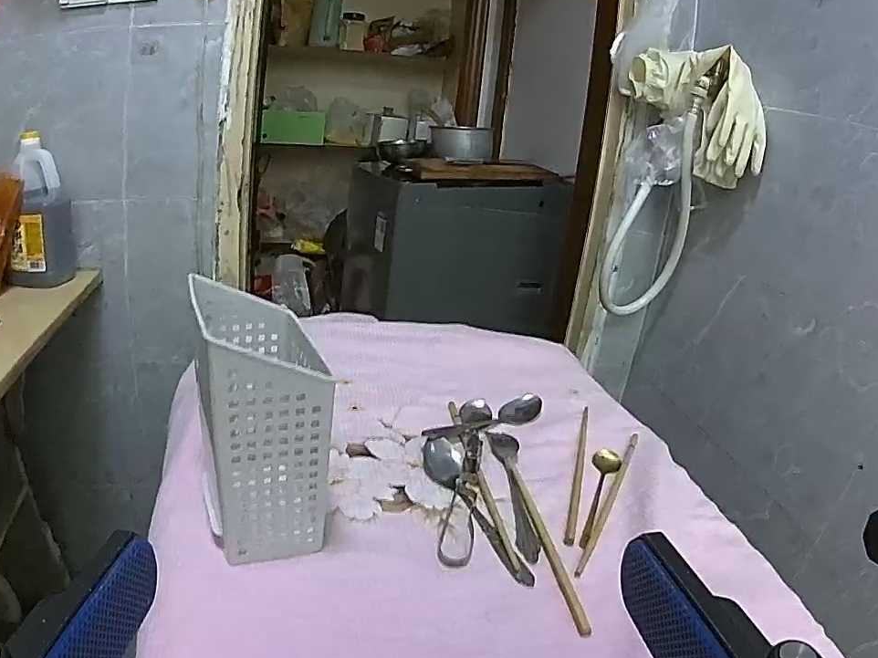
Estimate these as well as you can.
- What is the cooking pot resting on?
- The pot is on a wooden board on top of a large dark grey appliance or cabinet.
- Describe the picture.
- Two blue gripper pads frame a pink-covered table holding a perforated basket, spoons and sticks, with grey tiled walls and a doorway to a cluttered storage area behind.
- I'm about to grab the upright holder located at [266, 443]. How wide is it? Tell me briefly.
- 0.08 m, roughly.
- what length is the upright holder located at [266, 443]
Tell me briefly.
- It's about 0.19 m long.
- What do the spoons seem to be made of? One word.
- Metal
